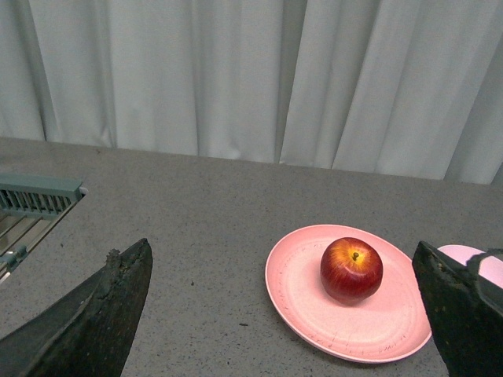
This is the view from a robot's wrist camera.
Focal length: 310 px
How far in front of the end effector tip, along its axis, is the apple near x=351, y=263, in metres? Number only.
0.213
The plate near x=383, y=329 — depth, in metres? Number only.
0.392
What's the gripper-frame vertical offset between the gripper's line and the apple near x=351, y=263, in metres?
down: 0.202
